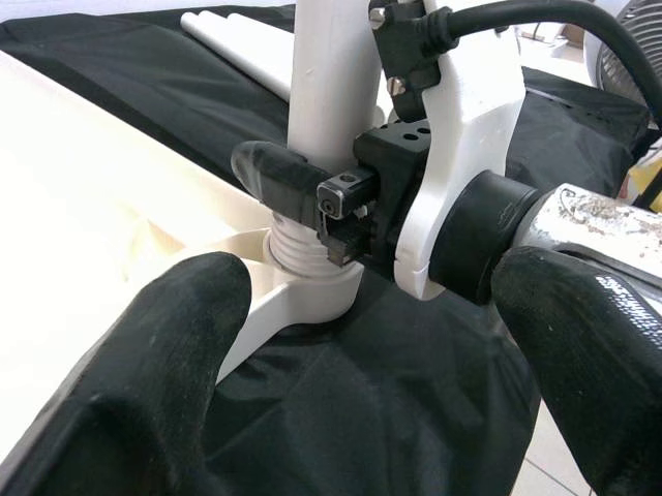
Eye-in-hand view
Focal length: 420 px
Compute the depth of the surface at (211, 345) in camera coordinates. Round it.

It's about 3in away.

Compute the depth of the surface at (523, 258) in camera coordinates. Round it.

It's about 4in away.

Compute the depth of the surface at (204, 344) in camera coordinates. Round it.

It's about 3in away.

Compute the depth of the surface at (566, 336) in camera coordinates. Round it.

It's about 3in away.

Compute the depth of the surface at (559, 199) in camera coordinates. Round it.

It's about 5in away.

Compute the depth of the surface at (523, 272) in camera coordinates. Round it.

It's about 4in away.

